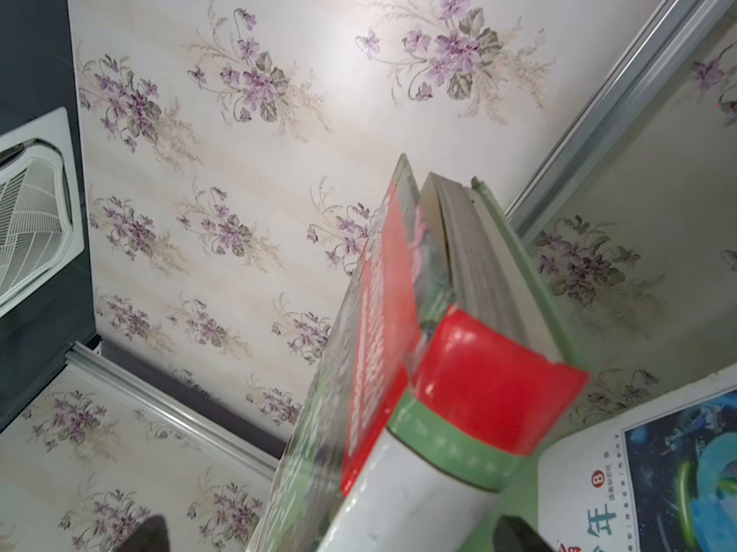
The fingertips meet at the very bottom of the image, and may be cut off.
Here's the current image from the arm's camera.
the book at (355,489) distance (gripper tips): 0.023 m
